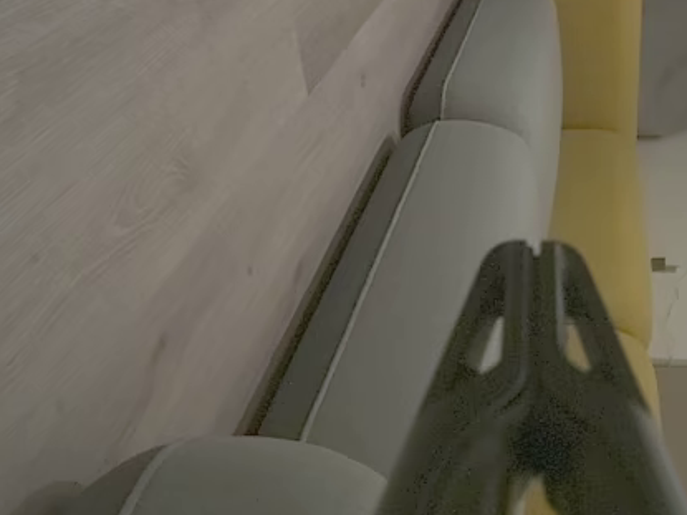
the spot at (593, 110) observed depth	10 ft
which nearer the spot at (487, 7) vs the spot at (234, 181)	the spot at (234, 181)
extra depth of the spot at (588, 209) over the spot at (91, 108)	5 ft
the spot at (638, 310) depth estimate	7 ft
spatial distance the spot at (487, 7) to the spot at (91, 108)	6 ft
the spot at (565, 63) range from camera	10 ft
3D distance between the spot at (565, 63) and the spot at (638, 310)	4 ft
